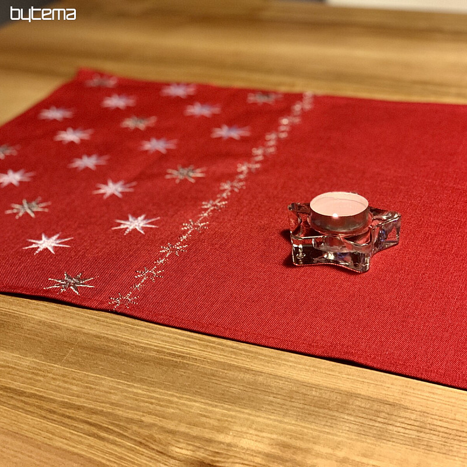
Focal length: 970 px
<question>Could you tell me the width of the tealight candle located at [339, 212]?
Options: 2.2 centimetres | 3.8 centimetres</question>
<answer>3.8 centimetres</answer>
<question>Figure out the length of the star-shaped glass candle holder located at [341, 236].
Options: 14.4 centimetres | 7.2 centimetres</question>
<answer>7.2 centimetres</answer>
